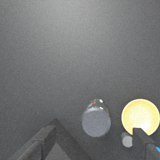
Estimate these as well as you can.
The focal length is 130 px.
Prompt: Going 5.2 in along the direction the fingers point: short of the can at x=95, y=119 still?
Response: No.

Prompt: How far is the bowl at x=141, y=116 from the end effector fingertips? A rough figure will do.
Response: 9 in.

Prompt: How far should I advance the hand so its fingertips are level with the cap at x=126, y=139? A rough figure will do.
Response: 7 in.

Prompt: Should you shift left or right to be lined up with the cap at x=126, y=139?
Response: Right.

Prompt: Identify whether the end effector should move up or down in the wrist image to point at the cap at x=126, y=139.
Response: Down.

